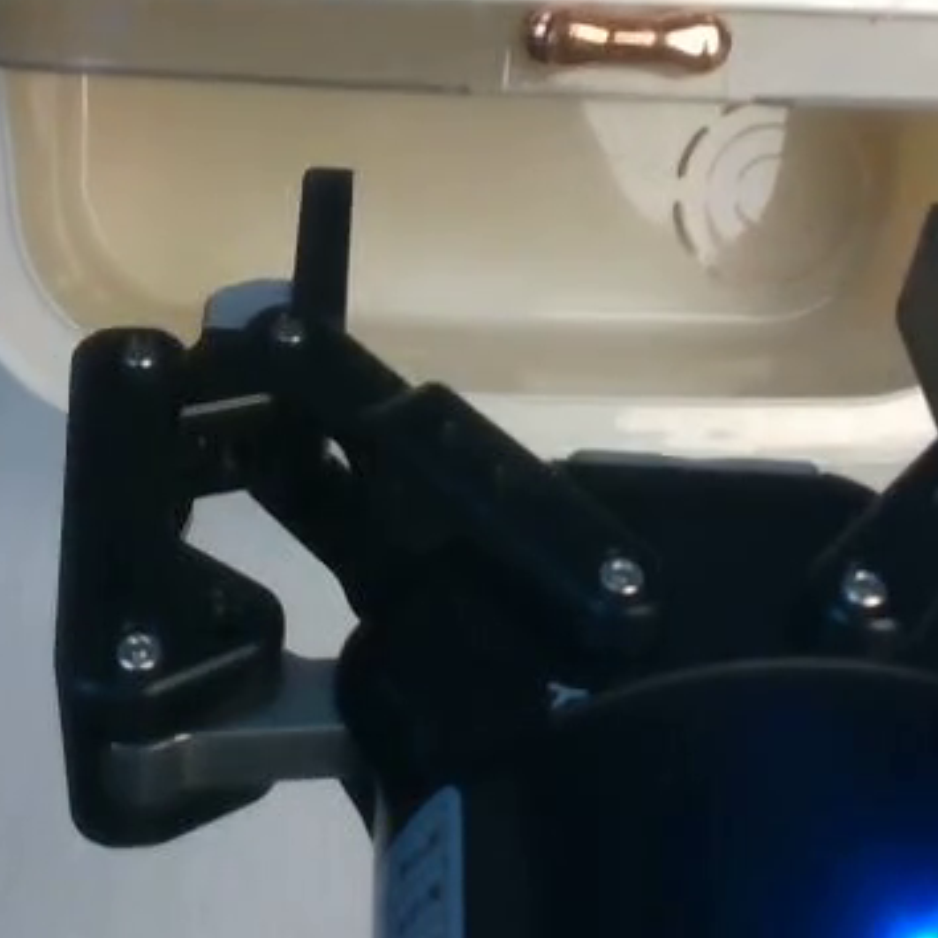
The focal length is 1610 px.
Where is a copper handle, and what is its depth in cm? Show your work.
Position in the image: (626, 43)
Endpoints: (525, 38), (729, 43)
Size in pixels = sqrt((729 - 525)^2 + (43 - 38)^2) = 204 px
Physical size ≈ 4.4 cm
Depth = focal length * physical size / size in pixels = 1610 * 4.4 / 204 = 34.7 cm
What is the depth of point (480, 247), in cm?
61.1
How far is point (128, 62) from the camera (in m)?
0.340
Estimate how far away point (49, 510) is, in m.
0.629
